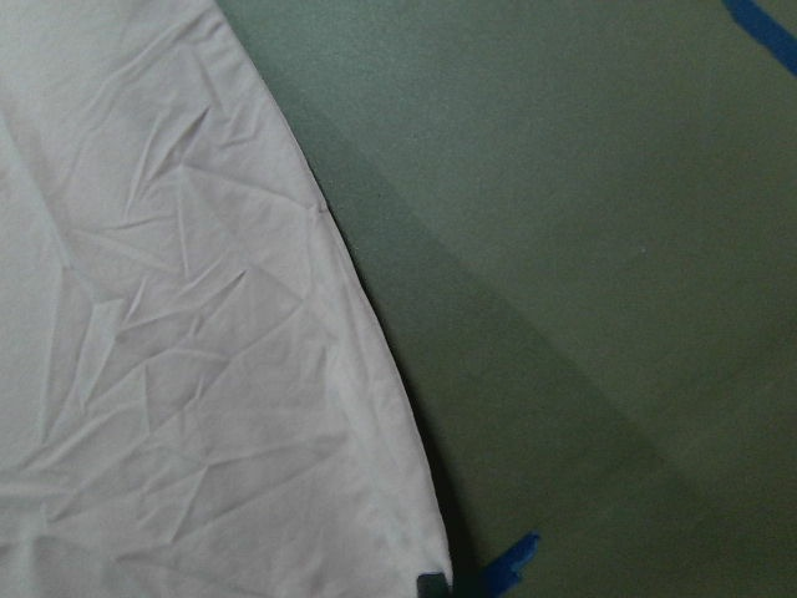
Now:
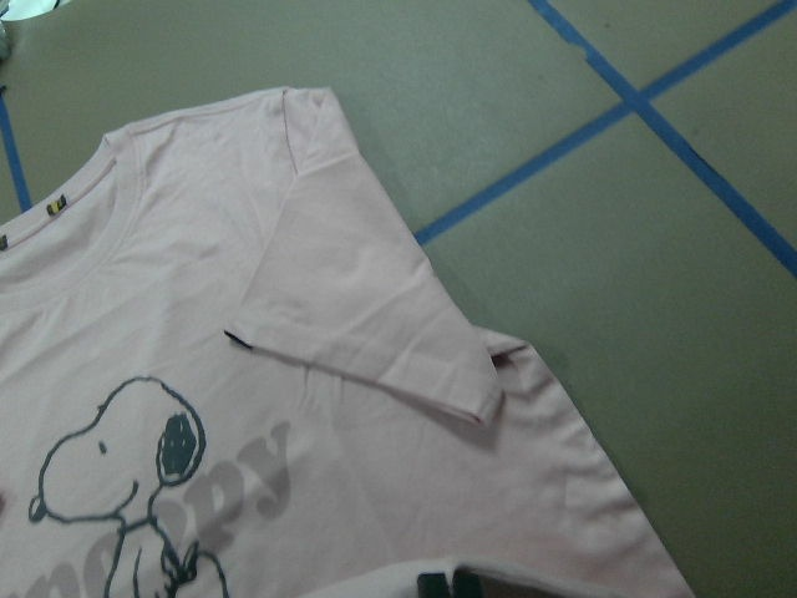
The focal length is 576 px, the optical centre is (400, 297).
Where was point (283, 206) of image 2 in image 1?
out of view
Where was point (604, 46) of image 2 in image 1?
out of view
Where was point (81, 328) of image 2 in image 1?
out of view
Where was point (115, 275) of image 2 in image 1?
out of view
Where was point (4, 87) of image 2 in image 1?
out of view
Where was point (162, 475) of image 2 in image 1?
out of view
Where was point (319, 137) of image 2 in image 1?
out of view
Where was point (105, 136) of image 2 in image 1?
out of view
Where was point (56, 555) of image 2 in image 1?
out of view
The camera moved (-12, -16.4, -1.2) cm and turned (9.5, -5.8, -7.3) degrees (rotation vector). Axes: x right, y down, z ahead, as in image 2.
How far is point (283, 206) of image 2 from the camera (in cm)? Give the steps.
Same point in image 1: out of view, so can't triangulate
Estimated depth ~ 37.9 cm
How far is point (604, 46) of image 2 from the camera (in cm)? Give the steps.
Same point in image 1: out of view, so can't triangulate
Estimated depth ~ 36.7 cm
